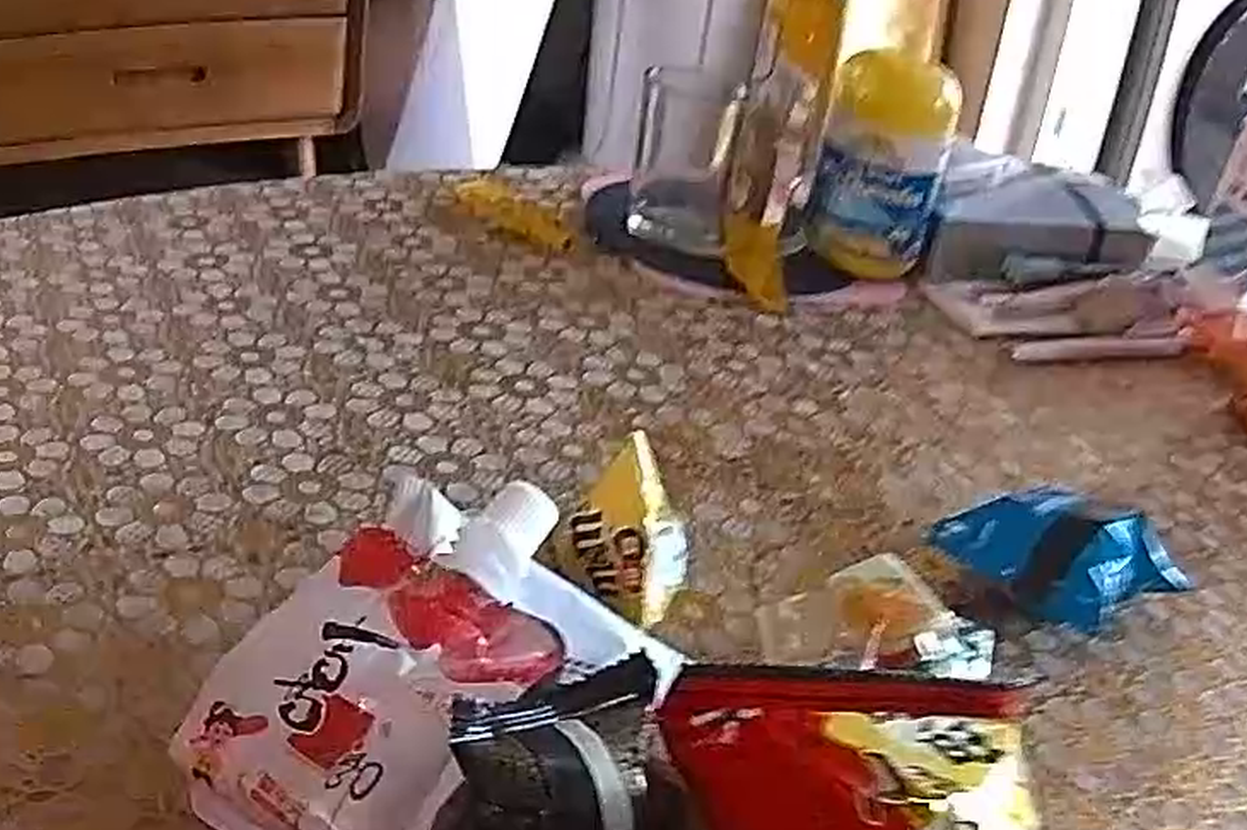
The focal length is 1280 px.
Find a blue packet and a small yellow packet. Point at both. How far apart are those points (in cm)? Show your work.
Blue packet: at (1053, 561), depth ≈ 37.9 cm
Small yellow packet: at (626, 526), depth ≈ 36.2 cm
Offset in the image plane ≈ 14.4 cm
Depth offset = 37.9 - 36.2 = 1.7 cm
Distance = √(offset in the image plane² + depth offset²) = √(14.4² + 1.7²) = 14.5 cm
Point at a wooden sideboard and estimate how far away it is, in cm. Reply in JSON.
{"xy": [149, 14], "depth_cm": 146.2}
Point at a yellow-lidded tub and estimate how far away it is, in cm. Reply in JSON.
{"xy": [873, 168], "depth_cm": 55.8}
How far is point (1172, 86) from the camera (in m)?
1.572
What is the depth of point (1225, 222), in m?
0.616
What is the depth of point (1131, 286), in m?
0.602
